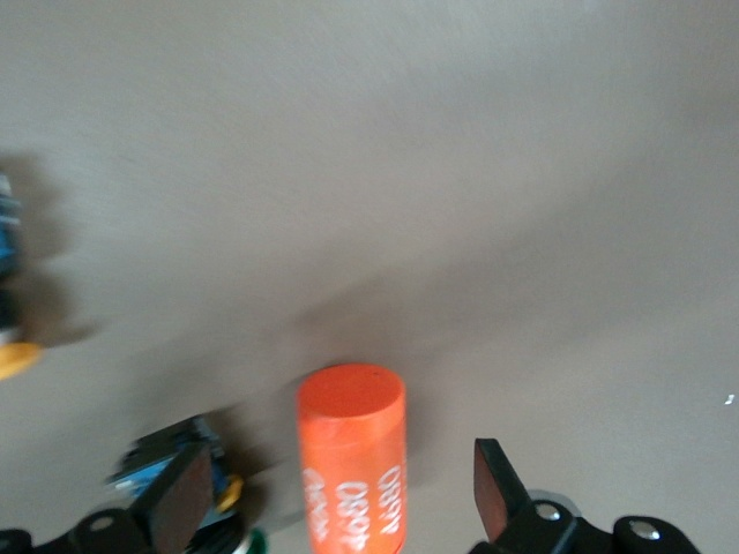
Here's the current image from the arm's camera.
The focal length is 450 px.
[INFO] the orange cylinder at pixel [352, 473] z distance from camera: 0.184 m
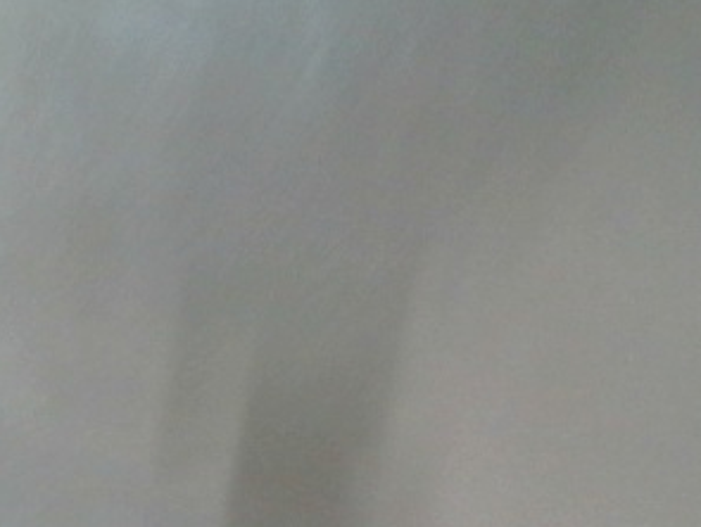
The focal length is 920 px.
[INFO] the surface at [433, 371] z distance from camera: 0.234 m
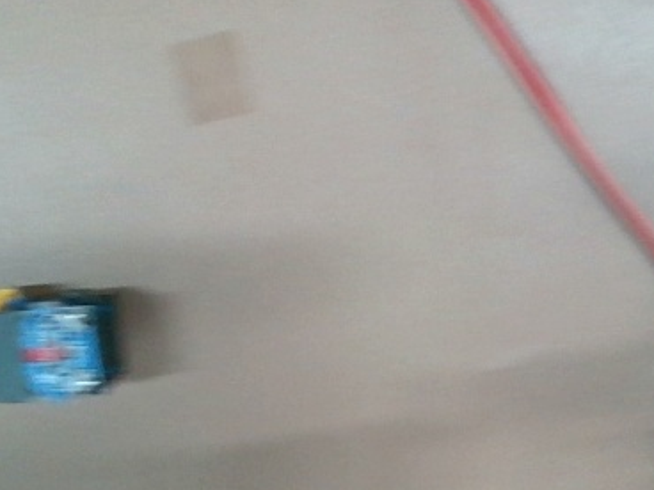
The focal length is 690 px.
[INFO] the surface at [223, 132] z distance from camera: 0.260 m
